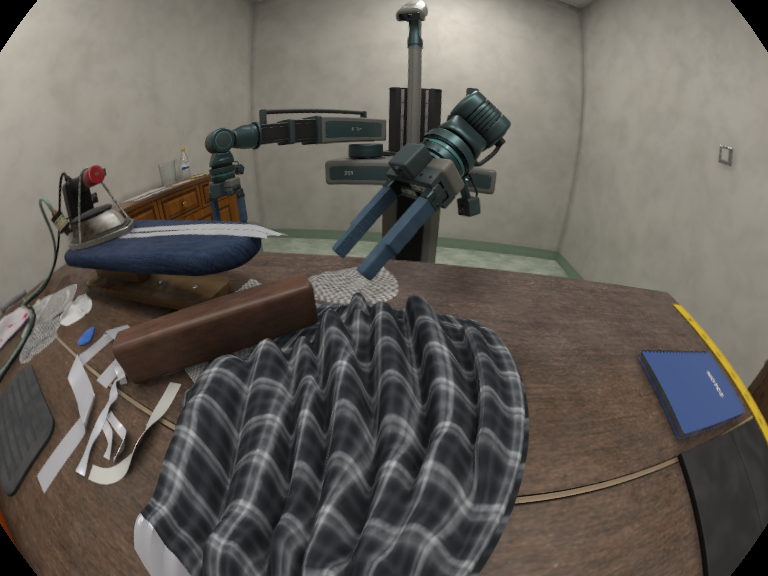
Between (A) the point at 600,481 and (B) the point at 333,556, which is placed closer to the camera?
(B) the point at 333,556

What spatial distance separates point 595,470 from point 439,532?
141 mm

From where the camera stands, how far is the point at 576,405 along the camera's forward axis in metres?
0.187

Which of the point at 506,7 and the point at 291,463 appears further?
the point at 506,7

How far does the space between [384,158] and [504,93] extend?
167.4 cm

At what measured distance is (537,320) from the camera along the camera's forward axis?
296mm

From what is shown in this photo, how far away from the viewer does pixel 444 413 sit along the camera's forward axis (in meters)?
0.159

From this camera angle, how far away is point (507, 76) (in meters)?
1.585

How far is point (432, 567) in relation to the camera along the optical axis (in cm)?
8.3

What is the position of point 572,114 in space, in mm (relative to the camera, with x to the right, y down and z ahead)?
(1635, -1505, 1612)

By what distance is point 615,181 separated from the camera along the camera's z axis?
4.349 feet

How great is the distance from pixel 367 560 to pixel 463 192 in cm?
36.6

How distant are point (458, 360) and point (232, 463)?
0.198m

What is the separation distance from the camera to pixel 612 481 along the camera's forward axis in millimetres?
117

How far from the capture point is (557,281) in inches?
14.98

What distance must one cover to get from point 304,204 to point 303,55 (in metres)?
1.461

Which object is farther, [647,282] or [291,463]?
[647,282]

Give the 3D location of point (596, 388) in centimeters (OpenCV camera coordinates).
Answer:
(21.1, 10.0, 19.9)

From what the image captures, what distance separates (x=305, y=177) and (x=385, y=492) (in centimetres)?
259.4

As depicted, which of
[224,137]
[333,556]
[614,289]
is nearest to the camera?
[333,556]

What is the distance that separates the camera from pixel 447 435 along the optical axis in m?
0.140

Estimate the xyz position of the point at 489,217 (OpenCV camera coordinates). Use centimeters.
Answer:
(95.0, -63.5, 226.5)

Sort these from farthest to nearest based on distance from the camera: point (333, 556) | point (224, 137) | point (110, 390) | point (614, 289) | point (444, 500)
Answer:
point (224, 137)
point (614, 289)
point (110, 390)
point (444, 500)
point (333, 556)
